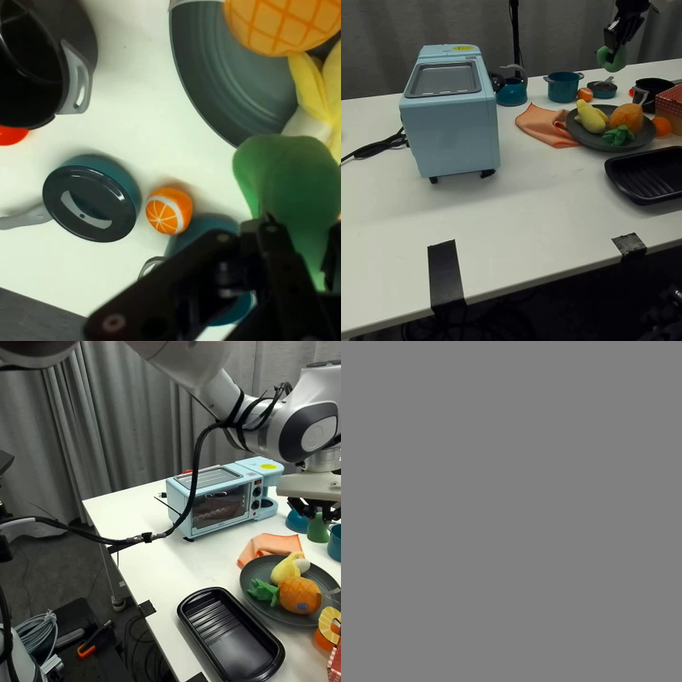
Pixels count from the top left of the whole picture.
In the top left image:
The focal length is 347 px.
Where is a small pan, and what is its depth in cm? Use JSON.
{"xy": [83, 208], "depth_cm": 40.4}
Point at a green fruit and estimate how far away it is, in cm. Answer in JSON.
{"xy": [290, 184], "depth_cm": 15.4}
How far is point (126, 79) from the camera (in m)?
0.351
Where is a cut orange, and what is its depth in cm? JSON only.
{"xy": [168, 209], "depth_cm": 38.7}
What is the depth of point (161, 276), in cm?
10.1
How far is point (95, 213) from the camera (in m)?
0.410
